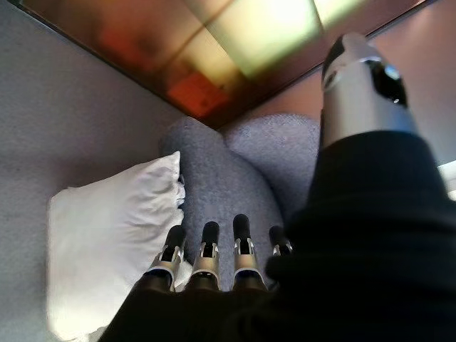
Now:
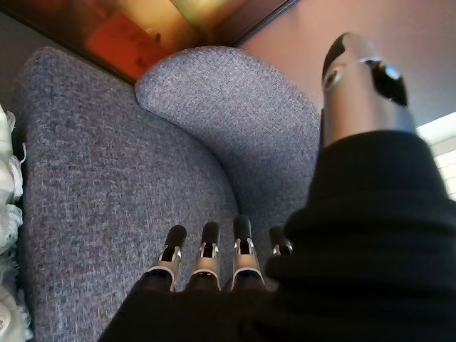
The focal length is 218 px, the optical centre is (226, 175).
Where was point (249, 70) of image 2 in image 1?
[303, 125]
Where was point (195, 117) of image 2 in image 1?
[260, 155]
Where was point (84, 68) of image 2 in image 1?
[204, 127]
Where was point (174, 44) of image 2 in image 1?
[232, 91]
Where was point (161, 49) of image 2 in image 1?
[222, 95]
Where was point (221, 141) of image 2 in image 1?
[274, 171]
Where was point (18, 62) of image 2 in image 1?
[132, 109]
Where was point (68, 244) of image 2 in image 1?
hidden
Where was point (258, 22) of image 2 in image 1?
[299, 75]
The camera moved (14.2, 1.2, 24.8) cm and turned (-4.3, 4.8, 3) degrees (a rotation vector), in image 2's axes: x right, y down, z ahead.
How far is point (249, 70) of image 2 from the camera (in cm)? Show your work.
Same point in image 1: (303, 125)
Lens distortion: small
Without the rotation = (303, 125) rotated by (4.3, -4.8, -3) degrees = (281, 105)
Parallax in y = 105 - 70 = 35 px
Pixels from centre = 105 - 175 = -70 px
Depth = (focal length * move down - pixels from centre * move ahead) / parallax = (218 * 1.2 - (-70) * 24.8) / 35 = (261.6 - (-1736)) / 35 = 1997.6 / 35 = 57.1 cm
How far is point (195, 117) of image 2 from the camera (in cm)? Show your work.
Same point in image 1: (260, 155)
Lens distortion: small
Without the rotation = (260, 155) rotated by (4.3, -4.8, -3) degrees = (240, 137)
Parallax in x = 240 - 195 = 45 px
Pixels from centre = 240 - 226 = 14 px
Depth = (focal length * move right - pixels from centre * move ahead) / parallax = (218 * 14.2 - 14 * 24.8) / 45 = (3095.6 - 347.2) / 45 = 2748.4 / 45 = 61.1 cm
